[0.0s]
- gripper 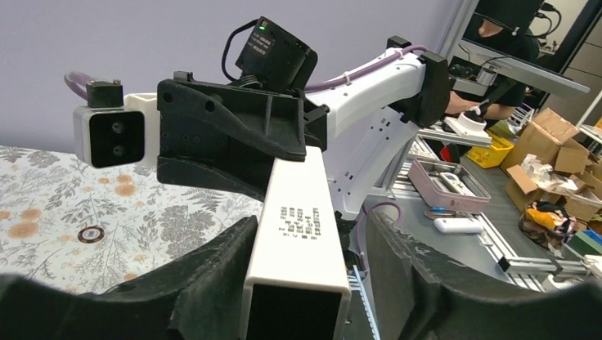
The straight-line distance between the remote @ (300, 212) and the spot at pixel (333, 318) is 4.7 cm.
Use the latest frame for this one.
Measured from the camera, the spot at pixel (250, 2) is 70.8 cm away.
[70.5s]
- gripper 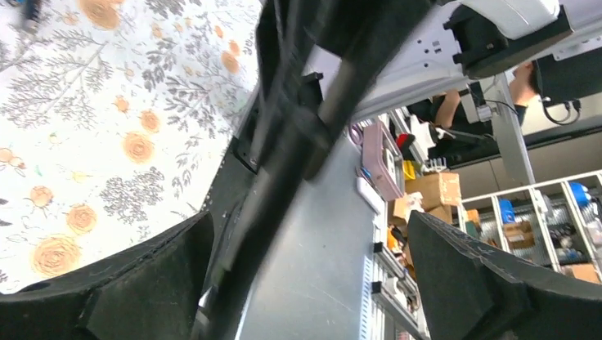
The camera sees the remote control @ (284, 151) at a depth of 10.9 cm.
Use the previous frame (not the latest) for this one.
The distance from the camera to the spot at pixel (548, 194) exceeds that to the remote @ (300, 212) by 247.4 cm.
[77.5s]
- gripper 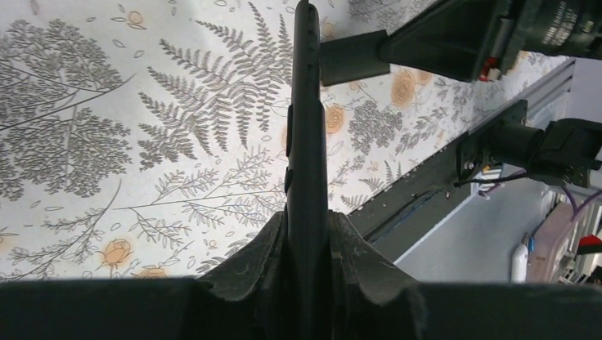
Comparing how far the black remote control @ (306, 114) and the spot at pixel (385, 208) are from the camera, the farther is the spot at pixel (385, 208).
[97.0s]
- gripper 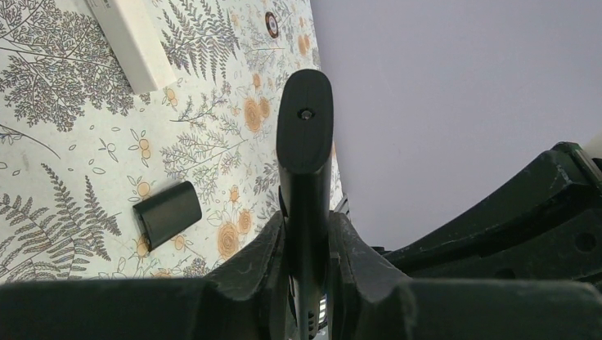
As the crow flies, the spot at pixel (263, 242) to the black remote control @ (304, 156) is 3.3 cm.
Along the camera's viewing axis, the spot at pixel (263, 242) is 10.3 cm out.
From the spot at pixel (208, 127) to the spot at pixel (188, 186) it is 8.0 cm.
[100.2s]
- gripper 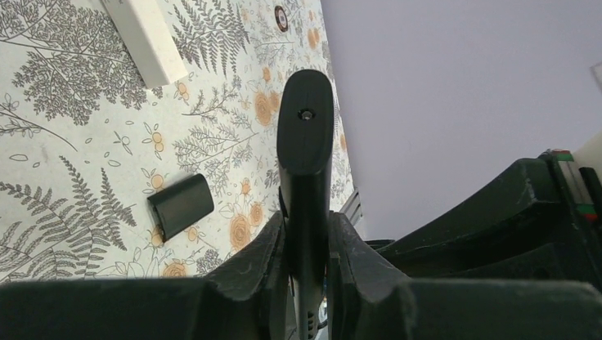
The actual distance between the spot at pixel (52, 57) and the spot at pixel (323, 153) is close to 22.4 cm.
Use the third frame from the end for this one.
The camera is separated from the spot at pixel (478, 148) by 51.7 cm.
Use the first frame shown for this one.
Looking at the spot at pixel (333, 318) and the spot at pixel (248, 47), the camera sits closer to the spot at pixel (333, 318).
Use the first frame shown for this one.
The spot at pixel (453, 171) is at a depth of 110.2 cm.
